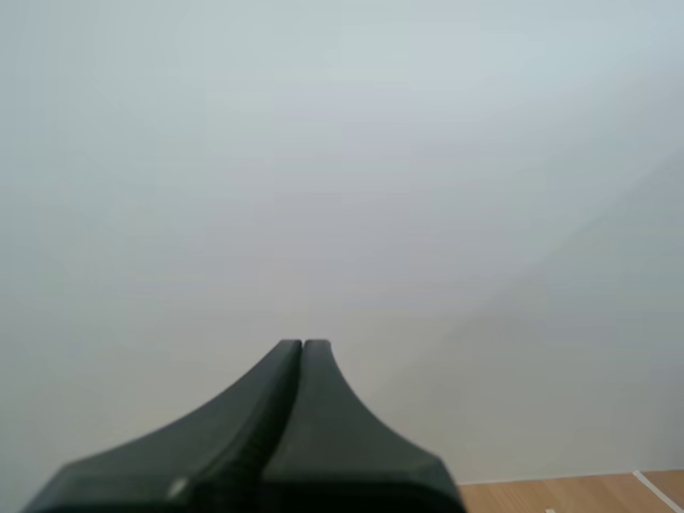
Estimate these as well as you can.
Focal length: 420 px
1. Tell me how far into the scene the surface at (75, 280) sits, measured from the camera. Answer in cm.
That's 50.6 cm.
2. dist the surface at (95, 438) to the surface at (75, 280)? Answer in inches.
That's roughly 8.4 in.
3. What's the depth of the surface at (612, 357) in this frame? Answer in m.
Depth: 0.574 m.
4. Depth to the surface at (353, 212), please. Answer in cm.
Approximately 51.6 cm.
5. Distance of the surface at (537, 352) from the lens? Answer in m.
Roughly 0.565 m.
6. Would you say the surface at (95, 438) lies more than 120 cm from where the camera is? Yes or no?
No
